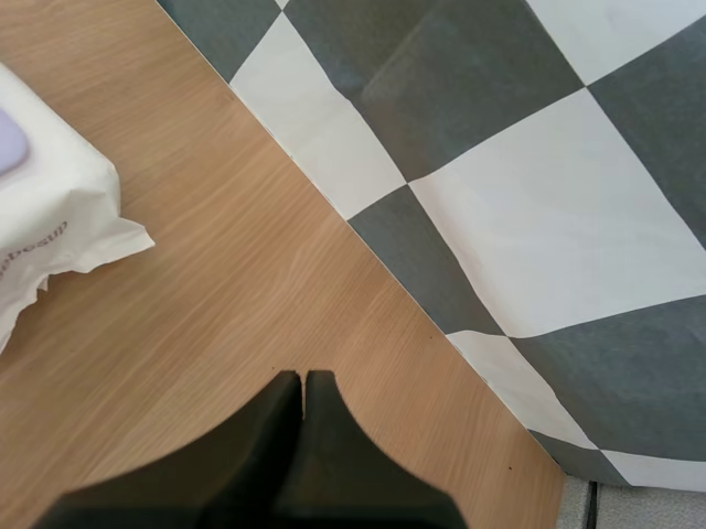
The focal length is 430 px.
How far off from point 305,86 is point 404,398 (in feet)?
0.930

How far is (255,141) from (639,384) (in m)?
0.369

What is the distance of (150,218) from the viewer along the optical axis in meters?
0.300

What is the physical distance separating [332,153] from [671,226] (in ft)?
0.811

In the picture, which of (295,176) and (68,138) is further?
(295,176)

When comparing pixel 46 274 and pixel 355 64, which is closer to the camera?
pixel 46 274

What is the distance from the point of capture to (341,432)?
79 millimetres

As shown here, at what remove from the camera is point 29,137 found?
0.206m

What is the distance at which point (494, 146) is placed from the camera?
26.1 cm

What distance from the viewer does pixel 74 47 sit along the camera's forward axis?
0.298 m

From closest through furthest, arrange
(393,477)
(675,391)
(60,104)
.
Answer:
(393,477) → (60,104) → (675,391)

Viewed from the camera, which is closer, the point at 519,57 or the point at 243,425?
the point at 243,425

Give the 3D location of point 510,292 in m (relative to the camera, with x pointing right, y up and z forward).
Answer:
(0.123, -0.019, 0.339)

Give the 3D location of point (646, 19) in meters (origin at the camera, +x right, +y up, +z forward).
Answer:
(0.125, 0.107, 0.182)

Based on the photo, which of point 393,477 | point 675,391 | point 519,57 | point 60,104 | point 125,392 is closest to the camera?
point 393,477

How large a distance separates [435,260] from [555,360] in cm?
13.2

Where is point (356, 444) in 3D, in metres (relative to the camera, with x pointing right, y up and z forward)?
(0.000, -0.030, 0.074)

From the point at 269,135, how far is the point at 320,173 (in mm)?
56

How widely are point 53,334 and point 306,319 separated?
0.173 m

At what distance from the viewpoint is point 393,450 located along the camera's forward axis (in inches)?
14.66

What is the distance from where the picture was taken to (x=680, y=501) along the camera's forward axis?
16.06 inches

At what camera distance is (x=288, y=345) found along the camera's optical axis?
1.111 feet

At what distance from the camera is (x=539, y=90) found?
22.2cm
